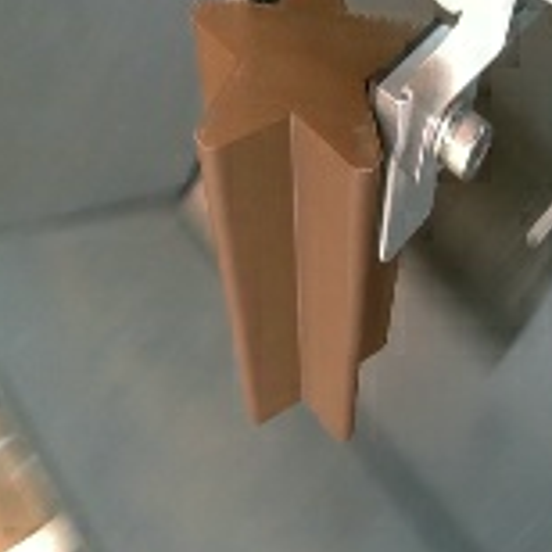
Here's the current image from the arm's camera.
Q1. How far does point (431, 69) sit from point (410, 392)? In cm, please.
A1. Around 36.2 cm, point to point.

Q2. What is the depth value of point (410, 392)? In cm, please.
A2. It's 44.4 cm away.

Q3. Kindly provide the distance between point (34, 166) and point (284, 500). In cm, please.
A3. 32.0 cm

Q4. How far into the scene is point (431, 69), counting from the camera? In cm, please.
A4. I'd say 10.5 cm.

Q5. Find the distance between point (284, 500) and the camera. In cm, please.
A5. Depth: 45.0 cm.

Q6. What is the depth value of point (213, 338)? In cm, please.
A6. The camera is 50.4 cm from point (213, 338).

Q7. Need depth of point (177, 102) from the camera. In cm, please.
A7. It's 50.7 cm away.

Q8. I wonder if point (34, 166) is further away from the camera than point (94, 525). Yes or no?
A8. Yes.

